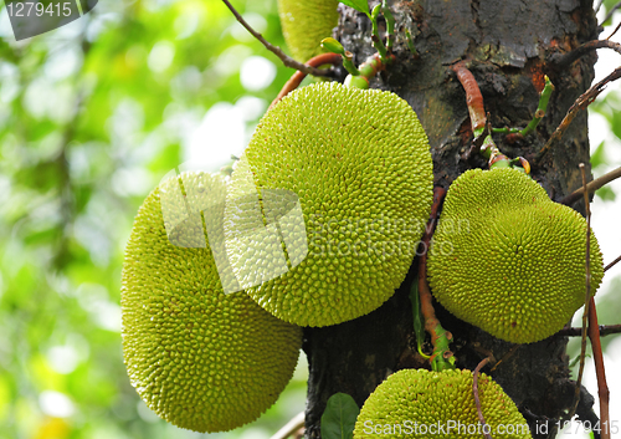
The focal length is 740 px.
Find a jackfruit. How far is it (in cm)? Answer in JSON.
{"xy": [195, 317], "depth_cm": 107.5}
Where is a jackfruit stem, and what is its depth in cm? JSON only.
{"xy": [425, 297], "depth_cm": 99.9}
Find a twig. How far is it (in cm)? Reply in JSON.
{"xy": [588, 290], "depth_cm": 87.9}
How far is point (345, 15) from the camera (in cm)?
129.2
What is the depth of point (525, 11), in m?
1.17
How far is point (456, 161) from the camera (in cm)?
109.0
